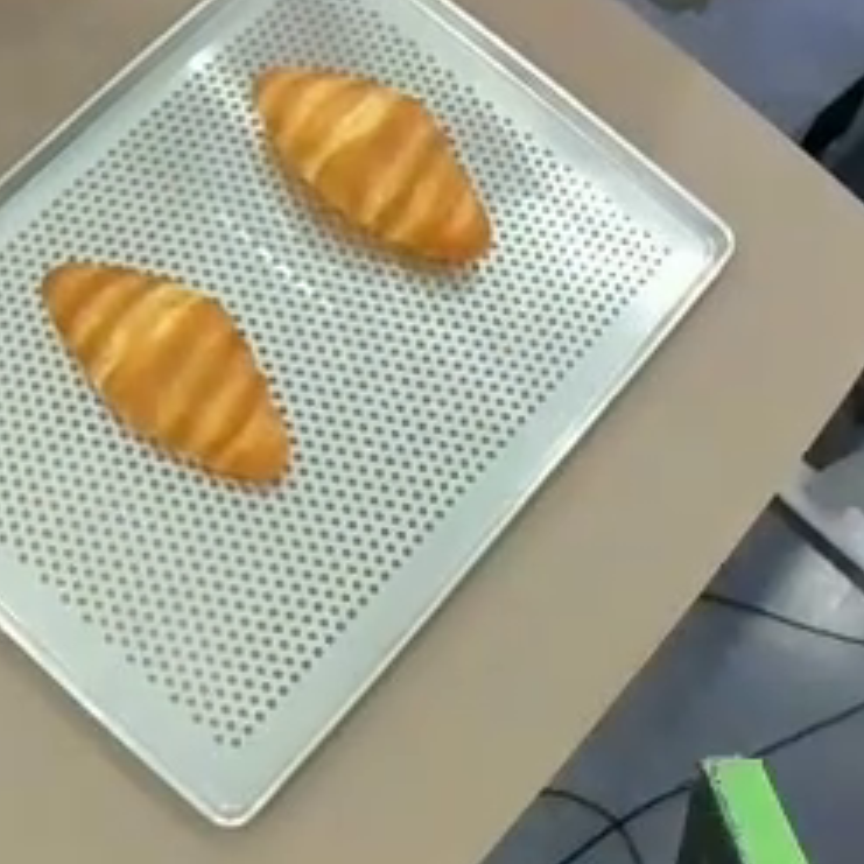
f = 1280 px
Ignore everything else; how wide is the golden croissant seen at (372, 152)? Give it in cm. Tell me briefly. I'd say 6.9 centimeters.
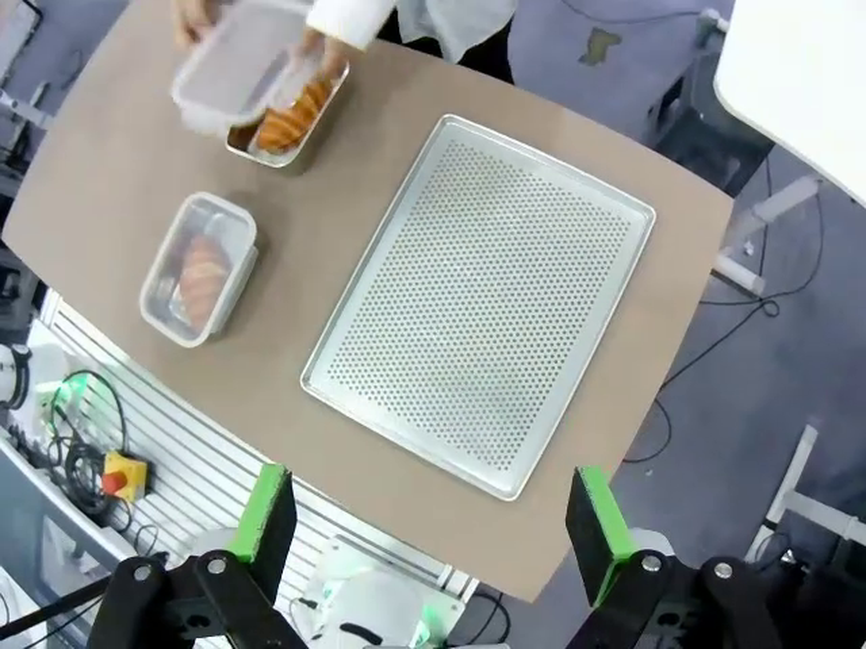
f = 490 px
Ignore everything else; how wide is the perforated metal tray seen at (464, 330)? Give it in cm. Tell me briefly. I'd say 30.8 centimeters.
